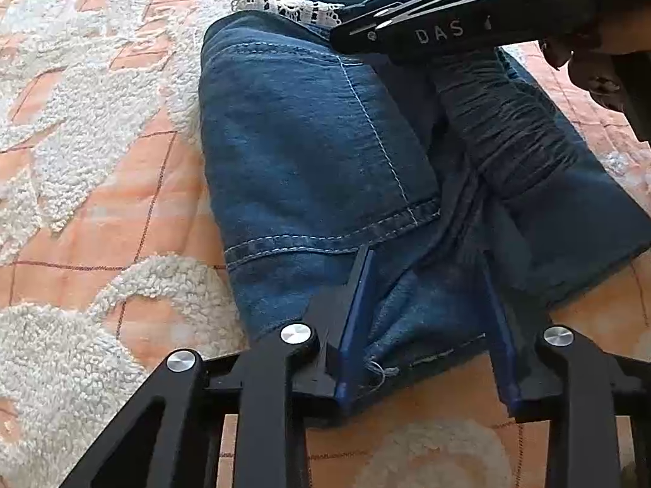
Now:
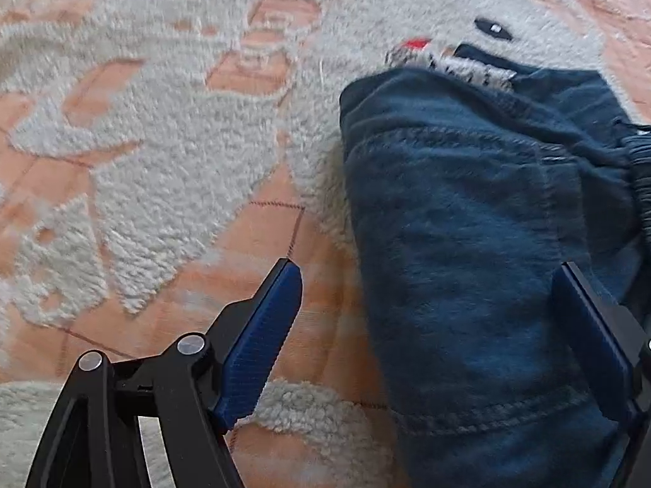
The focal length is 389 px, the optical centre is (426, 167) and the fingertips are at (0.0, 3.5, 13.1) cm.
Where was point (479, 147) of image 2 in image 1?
[292, 53]
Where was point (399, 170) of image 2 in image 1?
[230, 72]
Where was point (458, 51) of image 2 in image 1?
out of view
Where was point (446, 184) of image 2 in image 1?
[263, 76]
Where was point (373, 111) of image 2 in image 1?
[218, 39]
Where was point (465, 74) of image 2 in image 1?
[295, 10]
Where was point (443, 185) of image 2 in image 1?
[261, 77]
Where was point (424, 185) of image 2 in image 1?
[247, 78]
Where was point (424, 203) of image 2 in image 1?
[245, 91]
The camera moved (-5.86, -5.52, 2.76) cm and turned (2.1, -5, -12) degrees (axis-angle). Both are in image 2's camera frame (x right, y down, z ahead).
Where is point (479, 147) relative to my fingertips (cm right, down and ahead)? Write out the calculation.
Match in image 1: (292, 53)
Lens distortion: too large to triangulate
Depth: about 14.2 cm
Right of the camera = (x - centre x) * depth / focal length = (479 - 426) * 14.2 / 389 = 1.9 cm
Down from the camera = (y - centre y) * depth / focal length = (147 - 167) * 14.2 / 389 = -0.7 cm
Offset = (right, down, depth) - fingertips = (1.9, -0.7, 14.2) - (0.0, 3.5, 13.1) = (1.9, -4.2, 1.1) cm
Would the fingertips close on that exact spot? no
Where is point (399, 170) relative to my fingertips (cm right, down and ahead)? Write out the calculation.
Match in image 1: (230, 72)
Lens distortion: too large to triangulate
Depth: about 13.2 cm
Right of the camera = (x - centre x) * depth / focal length = (399 - 426) * 13.2 / 389 = -0.9 cm
Down from the camera = (y - centre y) * depth / focal length = (170 - 167) * 13.2 / 389 = 0.1 cm
Offset = (right, down, depth) - fingertips = (-0.9, 0.1, 13.2) - (0.0, 3.5, 13.1) = (-0.9, -3.4, 0.1) cm
Would the fingertips close on that exact spot? no
